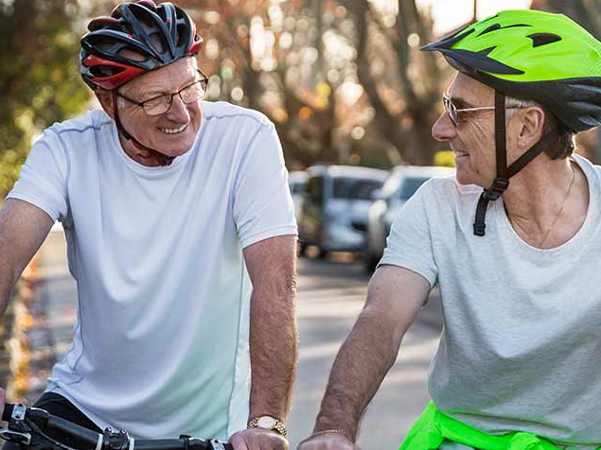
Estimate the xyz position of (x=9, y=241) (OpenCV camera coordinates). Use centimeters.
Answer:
(-67, 4, 398)

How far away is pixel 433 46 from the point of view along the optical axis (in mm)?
3519

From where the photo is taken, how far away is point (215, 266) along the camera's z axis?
3955mm

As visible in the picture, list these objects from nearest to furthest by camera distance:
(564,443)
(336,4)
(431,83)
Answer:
(564,443) → (431,83) → (336,4)

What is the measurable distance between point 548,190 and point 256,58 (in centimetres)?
5107

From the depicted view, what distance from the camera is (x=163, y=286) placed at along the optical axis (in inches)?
154

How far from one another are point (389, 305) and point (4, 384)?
8372 millimetres

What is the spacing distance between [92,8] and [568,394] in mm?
47924

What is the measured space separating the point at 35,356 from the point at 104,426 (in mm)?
10437

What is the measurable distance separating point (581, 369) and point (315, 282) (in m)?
21.9

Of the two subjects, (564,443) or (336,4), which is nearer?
(564,443)

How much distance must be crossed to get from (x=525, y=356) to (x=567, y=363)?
0.31 feet

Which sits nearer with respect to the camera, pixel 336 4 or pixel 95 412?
pixel 95 412

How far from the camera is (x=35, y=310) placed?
1982cm

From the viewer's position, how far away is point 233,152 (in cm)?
403

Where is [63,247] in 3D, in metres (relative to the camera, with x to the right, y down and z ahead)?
(-5.38, 0.51, 39.06)

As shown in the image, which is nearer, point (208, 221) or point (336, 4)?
point (208, 221)

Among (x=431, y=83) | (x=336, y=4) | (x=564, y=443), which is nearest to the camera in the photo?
(x=564, y=443)

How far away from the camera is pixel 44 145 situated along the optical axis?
4.09 m

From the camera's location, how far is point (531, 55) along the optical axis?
3462 mm

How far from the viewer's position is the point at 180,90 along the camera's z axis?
3838mm

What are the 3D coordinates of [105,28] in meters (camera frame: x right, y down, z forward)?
(-0.43, -0.44, 3.81)

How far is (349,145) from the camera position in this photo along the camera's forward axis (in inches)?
2642
